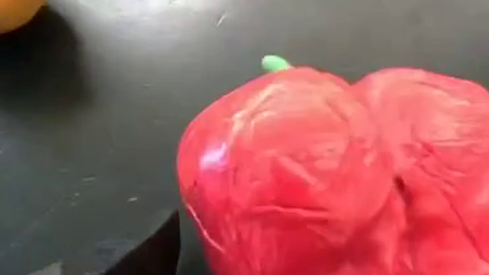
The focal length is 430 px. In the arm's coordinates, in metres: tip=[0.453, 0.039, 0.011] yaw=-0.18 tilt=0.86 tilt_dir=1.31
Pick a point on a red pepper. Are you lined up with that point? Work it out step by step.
Red pepper: pixel (372, 229)
Going straight down, the gripper lands at: (328, 227)
Gap right in the picture ~ 0.002 m
Gap up in the picture ~ -0.012 m
Picture right, in the arm's axes = (cos(yaw), sin(yaw)) = (cos(-0.18), sin(-0.18)) = (0.984, -0.179)
Picture up, in the arm's axes = (-sin(yaw), cos(yaw)) = (0.179, 0.984)
Move = gap right * picture right + gap up * picture up = 0.002 * (0.984, -0.179) + (-0.012) * (0.179, 0.984) = (0.000, -0.012) m
Target = tip + move = (0.453, 0.039) + (0.000, -0.012) = (0.453, 0.027) m
Length of the move = sqrt(0.000**2 + (-0.012)**2) = 0.012 m
Lined up (within 0.02 m)? 0.012 < 0.02, so yes
